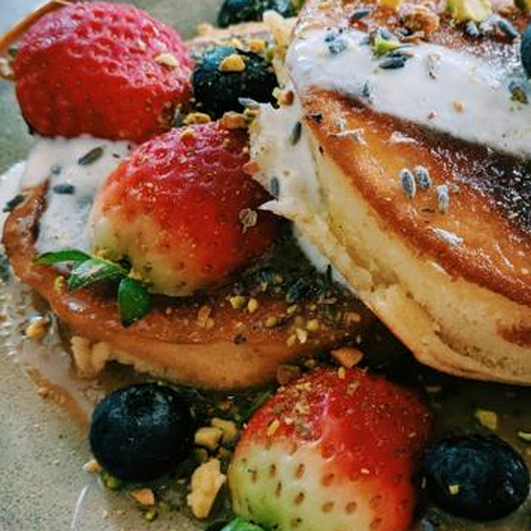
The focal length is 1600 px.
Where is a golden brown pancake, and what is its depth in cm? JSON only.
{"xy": [489, 220], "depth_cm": 27.4}
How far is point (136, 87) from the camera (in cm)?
31.4
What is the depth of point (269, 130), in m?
0.29
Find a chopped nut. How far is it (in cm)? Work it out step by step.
Pixel: (205, 488)
Opposite edges: (195, 516), (214, 459)
Size in pixels = sqrt((214 - 195)^2 + (516 - 459)^2) = 60 px
Real size ≈ 1.0 cm
Distance from the camera = focal length * real size / size in pixels = 1600 * 1.0 / 60 = 26.7 cm
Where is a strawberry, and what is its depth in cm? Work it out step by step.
Pixel: (332, 465)
Opposite edges: (269, 530), (406, 389)
Size in pixels = sqrt((406 - 269)^2 + (530 - 389)^2) = 197 px
Real size ≈ 3.2 cm
Distance from the camera = focal length * real size / size in pixels = 1600 * 3.2 / 197 = 26.0 cm
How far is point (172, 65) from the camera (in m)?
0.32
